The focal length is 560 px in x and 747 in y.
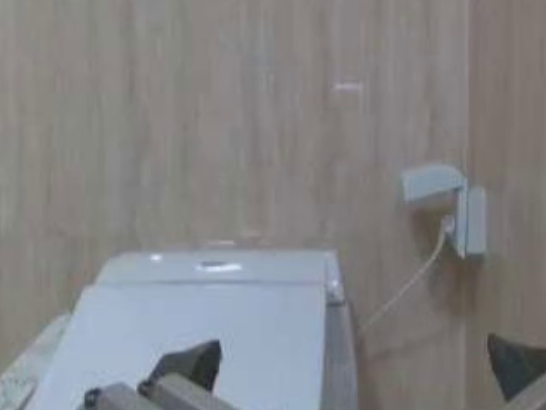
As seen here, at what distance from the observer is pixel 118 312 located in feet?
2.558

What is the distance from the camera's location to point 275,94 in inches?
41.76

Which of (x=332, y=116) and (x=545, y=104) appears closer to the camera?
(x=545, y=104)

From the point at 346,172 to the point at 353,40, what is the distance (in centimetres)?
18.9

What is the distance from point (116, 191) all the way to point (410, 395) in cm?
62.6

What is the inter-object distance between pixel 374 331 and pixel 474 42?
17.81 inches

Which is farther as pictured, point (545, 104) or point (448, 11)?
point (448, 11)

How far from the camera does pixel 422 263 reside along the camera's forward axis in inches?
39.89

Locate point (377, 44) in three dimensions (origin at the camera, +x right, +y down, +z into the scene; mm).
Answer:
(201, -229, 1033)

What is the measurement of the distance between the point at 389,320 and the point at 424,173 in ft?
0.713

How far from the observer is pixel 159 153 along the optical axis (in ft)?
3.578

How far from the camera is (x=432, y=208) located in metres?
1.023

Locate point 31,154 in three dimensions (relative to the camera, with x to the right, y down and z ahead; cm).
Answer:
(-45.7, -7.3, 111.8)

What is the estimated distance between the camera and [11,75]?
1129 millimetres

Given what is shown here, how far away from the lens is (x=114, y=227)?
3.592 feet

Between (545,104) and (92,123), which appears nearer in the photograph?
(545,104)

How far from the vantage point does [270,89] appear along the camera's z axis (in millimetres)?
1061
